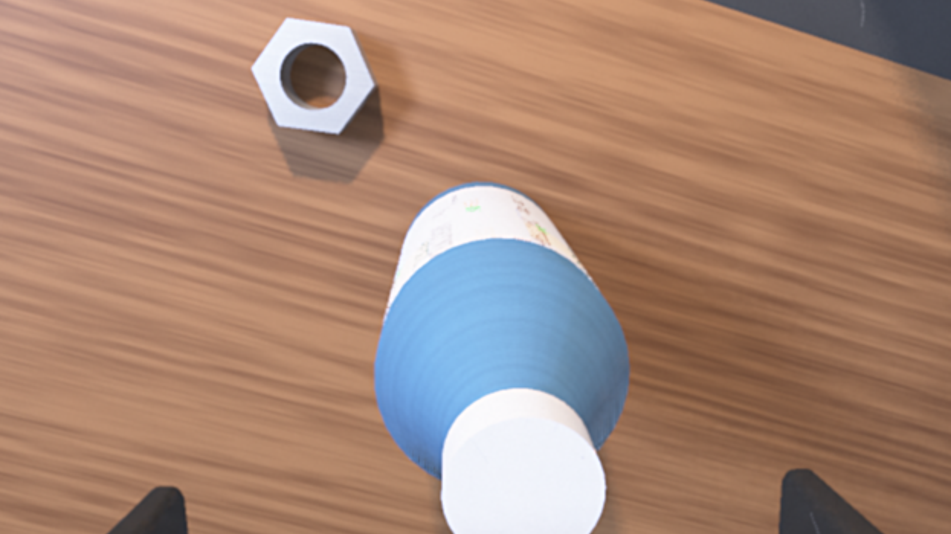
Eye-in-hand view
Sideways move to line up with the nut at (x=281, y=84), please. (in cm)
From here, 7.2 cm to the left.
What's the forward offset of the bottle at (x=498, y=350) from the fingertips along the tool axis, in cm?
Still 3.6 cm.
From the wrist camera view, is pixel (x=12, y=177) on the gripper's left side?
yes
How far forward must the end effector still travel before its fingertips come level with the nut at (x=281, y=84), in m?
0.174 m.
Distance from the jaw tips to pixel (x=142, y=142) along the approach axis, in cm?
Roughly 19.1 cm.
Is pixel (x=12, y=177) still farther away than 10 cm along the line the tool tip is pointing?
yes
